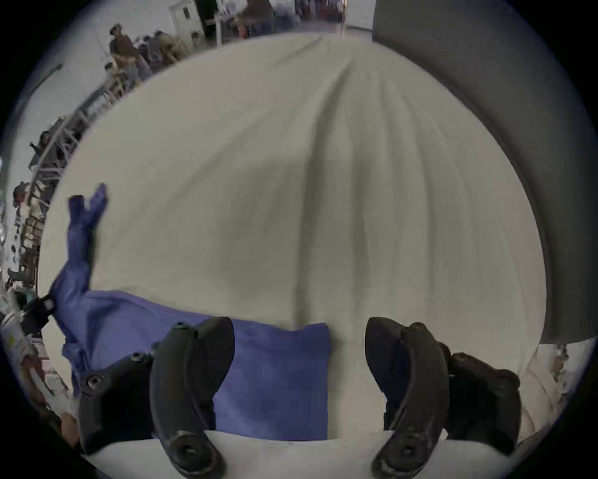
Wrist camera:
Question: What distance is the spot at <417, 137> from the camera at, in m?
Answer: 0.197 m, roughly.

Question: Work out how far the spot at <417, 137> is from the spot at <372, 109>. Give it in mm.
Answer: They're about 81 mm apart.

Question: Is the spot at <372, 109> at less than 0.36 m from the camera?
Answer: yes

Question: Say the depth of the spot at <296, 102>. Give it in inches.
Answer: Somewhere near 8.5 in.

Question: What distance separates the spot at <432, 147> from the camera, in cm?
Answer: Roughly 19.4 cm from the viewpoint.

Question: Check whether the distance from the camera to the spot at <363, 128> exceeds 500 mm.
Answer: no

